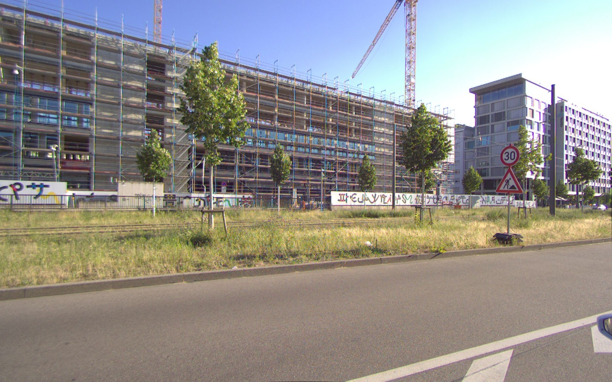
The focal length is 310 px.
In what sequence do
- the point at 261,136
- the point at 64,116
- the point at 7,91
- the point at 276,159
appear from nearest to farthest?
the point at 276,159 → the point at 7,91 → the point at 64,116 → the point at 261,136

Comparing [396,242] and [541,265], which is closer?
[541,265]

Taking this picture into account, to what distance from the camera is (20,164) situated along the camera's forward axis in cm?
3240

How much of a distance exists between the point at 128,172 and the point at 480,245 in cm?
4108

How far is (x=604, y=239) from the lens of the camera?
36.1 ft

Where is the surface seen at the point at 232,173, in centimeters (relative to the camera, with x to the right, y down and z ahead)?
(-1118, -279, 4621)

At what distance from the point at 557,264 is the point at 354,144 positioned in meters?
51.4

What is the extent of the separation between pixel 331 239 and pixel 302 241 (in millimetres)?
938

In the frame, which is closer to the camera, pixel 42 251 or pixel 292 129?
pixel 42 251

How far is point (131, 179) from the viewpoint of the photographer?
39299mm

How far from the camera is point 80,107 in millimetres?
36370

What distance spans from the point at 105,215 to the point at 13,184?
52.0 feet

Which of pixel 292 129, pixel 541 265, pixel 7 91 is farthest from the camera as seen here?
pixel 292 129

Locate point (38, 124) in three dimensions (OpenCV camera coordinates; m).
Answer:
(-29.62, -7.23, 34.50)

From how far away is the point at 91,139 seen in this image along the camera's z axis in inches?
1458

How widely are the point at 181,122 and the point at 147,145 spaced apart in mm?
14391

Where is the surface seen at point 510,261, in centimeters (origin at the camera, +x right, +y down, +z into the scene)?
(453, 147, 704)

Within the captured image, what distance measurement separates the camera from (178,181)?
139 feet

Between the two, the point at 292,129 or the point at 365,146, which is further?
the point at 365,146

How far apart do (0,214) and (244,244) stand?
1725 centimetres

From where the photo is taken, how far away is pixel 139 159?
2164 centimetres

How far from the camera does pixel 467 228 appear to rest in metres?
11.5

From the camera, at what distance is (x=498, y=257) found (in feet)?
24.6
